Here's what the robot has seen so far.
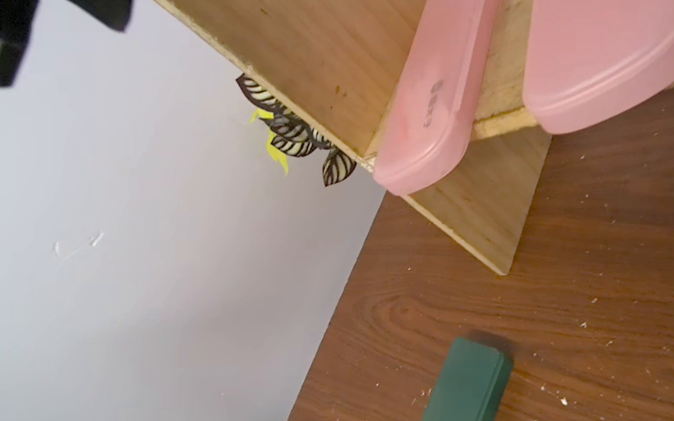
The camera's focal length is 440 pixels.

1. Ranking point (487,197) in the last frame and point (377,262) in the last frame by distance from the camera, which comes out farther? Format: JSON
{"answer": "point (377,262) in the last frame"}
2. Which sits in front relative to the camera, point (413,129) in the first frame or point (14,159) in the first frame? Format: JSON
{"answer": "point (413,129) in the first frame"}
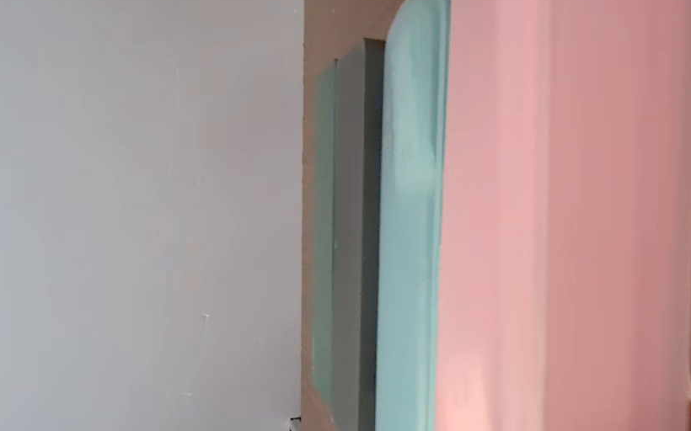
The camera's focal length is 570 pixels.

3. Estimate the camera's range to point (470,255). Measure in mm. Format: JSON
{"answer_mm": 184}
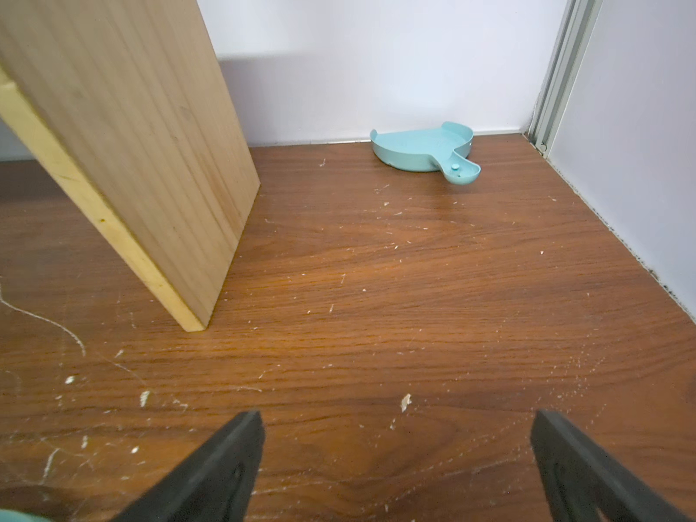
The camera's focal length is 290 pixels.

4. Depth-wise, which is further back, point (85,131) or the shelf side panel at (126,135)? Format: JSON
{"answer": "shelf side panel at (126,135)"}
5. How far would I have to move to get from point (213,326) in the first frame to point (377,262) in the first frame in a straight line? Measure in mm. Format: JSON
{"answer_mm": 279}
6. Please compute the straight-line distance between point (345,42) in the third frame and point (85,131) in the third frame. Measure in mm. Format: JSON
{"answer_mm": 350}
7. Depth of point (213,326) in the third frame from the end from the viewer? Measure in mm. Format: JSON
{"answer_mm": 726}
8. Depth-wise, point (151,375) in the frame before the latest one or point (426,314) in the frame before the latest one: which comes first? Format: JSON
{"answer": "point (426,314) in the frame before the latest one"}
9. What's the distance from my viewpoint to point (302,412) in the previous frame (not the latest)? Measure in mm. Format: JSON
{"answer_mm": 666}
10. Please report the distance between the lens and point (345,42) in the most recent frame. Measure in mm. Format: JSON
{"answer_mm": 398}
